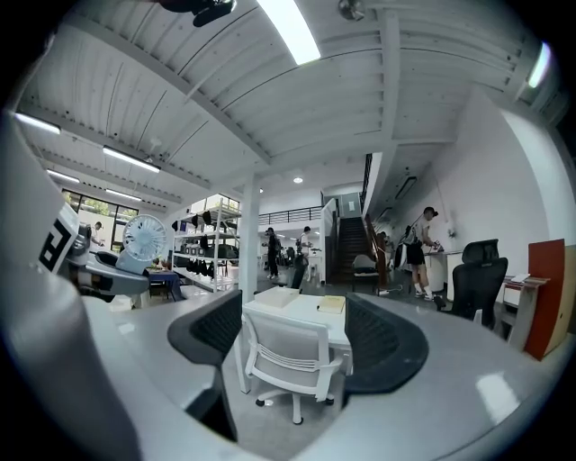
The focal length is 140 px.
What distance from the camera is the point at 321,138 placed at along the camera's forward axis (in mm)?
1922

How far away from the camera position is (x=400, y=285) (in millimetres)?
2414

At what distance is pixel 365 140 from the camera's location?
168.3cm

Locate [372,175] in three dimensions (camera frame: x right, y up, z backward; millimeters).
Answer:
(1992, 1244, -2920)

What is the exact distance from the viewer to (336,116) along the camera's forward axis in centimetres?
149.5

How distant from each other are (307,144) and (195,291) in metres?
3.92

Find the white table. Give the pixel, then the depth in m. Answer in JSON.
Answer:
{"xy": [316, 317], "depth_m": 0.702}

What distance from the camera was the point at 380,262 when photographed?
114.58 inches

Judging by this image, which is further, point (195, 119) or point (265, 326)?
point (195, 119)

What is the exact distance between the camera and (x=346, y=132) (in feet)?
5.76

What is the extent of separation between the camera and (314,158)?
6.715 feet

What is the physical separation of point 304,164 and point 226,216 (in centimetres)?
185.1

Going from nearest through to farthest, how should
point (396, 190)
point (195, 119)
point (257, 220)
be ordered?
point (195, 119) → point (257, 220) → point (396, 190)

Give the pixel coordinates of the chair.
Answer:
(291, 359)

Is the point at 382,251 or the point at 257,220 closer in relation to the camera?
the point at 257,220

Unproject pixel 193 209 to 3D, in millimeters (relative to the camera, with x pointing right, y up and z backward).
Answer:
(-4476, 760, -5452)

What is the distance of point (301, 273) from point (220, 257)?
1.40 metres

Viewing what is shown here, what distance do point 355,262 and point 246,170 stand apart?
117.01 inches

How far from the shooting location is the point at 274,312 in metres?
0.77
